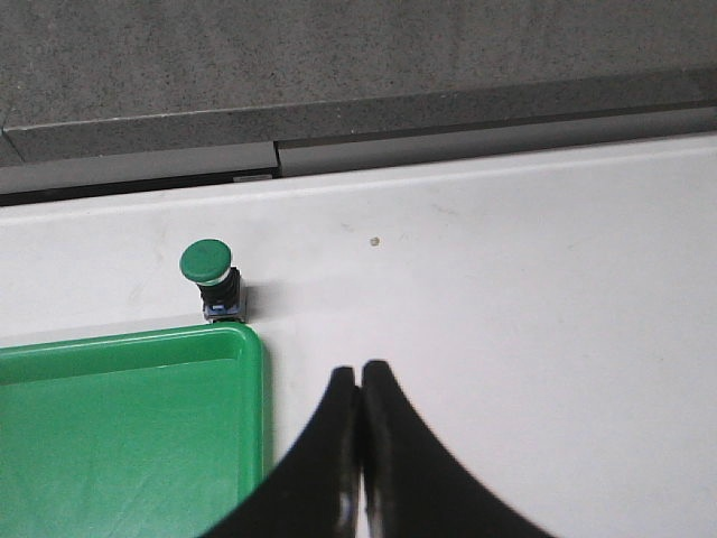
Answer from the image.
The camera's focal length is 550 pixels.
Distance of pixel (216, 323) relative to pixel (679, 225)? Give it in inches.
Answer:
~16.9 inches.
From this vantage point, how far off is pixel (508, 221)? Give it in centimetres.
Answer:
~52.8 centimetres.
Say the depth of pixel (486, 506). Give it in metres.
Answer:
~0.066 metres.
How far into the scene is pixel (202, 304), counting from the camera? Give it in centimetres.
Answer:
~48.1 centimetres.
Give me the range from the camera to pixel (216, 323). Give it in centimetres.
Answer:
~43.8 centimetres.
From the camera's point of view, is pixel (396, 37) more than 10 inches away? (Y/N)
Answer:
Y.
